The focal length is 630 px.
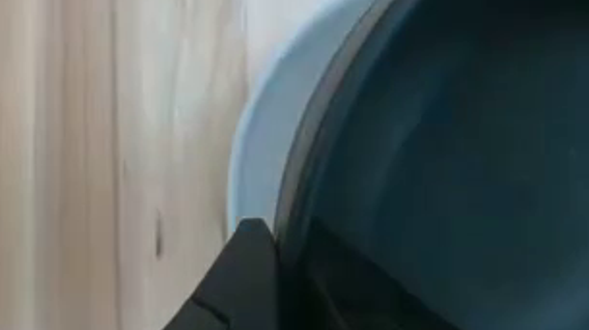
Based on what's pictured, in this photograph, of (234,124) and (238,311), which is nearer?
(238,311)

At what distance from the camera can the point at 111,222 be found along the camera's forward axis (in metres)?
0.25

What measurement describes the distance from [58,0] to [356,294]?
213 millimetres

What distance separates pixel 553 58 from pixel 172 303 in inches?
6.70

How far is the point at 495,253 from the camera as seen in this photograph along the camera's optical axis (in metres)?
0.14

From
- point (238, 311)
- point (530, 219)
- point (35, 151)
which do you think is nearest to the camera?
point (238, 311)

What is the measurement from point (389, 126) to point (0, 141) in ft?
0.57

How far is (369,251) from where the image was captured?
0.13 metres

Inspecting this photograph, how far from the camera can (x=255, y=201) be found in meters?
0.26

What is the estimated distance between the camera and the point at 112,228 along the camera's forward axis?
246mm

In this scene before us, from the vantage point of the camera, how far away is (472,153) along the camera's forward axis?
5.48 inches

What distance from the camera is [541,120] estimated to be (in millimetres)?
142

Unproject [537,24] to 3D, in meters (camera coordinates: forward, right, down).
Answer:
(0.135, 0.049, -0.029)

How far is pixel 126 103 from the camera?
249mm

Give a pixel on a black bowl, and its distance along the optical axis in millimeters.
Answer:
[555, 151], 145 millimeters

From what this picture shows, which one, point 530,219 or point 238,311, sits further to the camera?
point 530,219

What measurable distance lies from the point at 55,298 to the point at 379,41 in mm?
194

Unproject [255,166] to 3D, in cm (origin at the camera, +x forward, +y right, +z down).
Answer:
(25.8, -1.7, 0.1)
